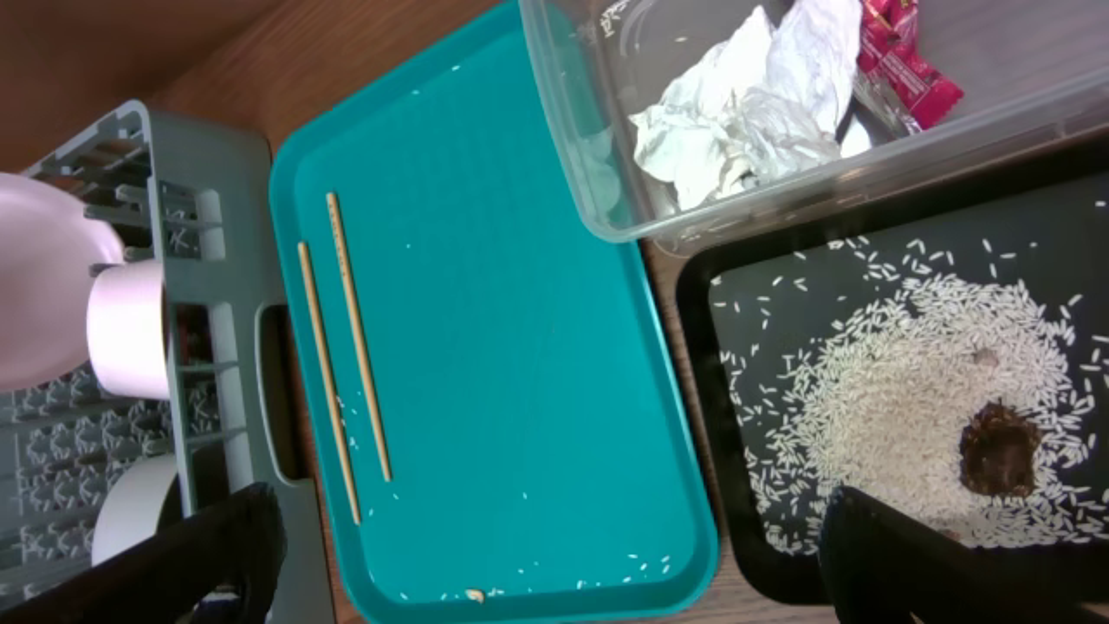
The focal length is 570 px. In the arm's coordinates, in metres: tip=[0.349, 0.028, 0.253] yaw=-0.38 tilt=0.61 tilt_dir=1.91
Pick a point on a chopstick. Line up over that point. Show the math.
Chopstick: at (333, 200)
Spot straight below the gripper: (736, 379)
Gap right in the picture ≈ -0.323 m
Gap up in the picture ≈ 0.132 m
Picture right, in the arm's axes = (cos(yaw), sin(yaw)) = (cos(-0.38), sin(-0.38)) = (0.929, -0.371)
Picture up, in the arm's axes = (-sin(yaw), cos(yaw)) = (0.371, 0.929)
Move = gap right * picture right + gap up * picture up = -0.323 * (0.929, -0.371) + 0.132 * (0.371, 0.929) = (-0.251, 0.242) m
Goal = tip + move = (0.349, 0.028) + (-0.251, 0.242) = (0.098, 0.270) m
Length of the move = sqrt((-0.251)^2 + 0.242^2) = 0.349 m
Lined up already (within 0.02 m)? 0.349 >= 0.02, so no
